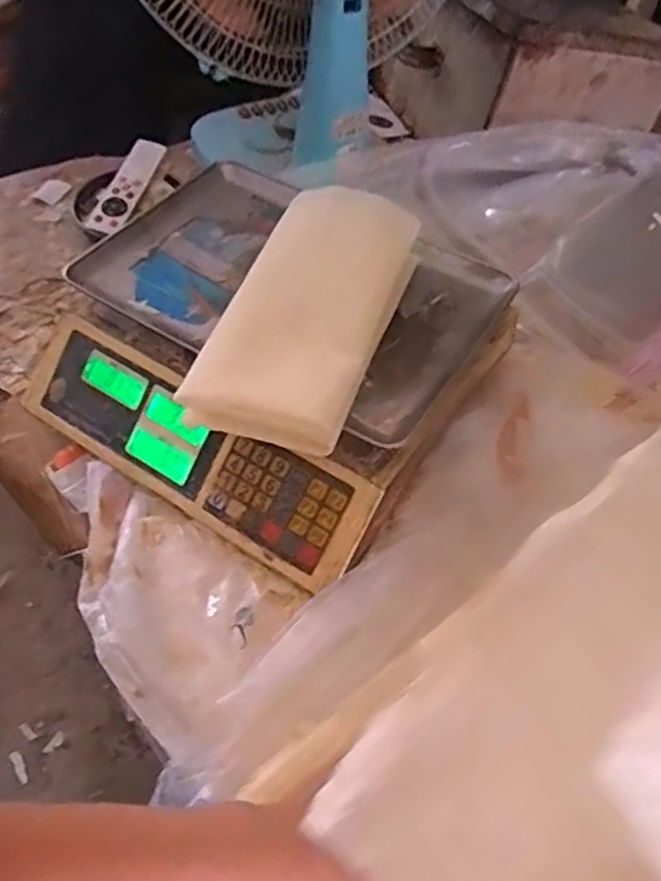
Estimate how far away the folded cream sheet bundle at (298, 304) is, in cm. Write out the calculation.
Opposite edges: (359, 190), (247, 438)
Actual span ≈ 20.5 cm
Apparent span = √((359 − 247)² + (438 − 190)²) = 272 px
Focal length ≈ 690 px
Depth = focal length × actual span ÷ apparent span = 690 × 20.5 ÷ 272 = 52.0 cm
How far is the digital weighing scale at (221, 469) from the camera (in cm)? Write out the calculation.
Opposite edges: (69, 262), (407, 479)
Actual span ≈ 36.1 cm
Apparent span = √((407 − 69)² + (479 − 262)²) = 402 px
Depth = focal length × actual span ÷ apparent span = 690 × 36.1 ÷ 402 = 62.0 cm
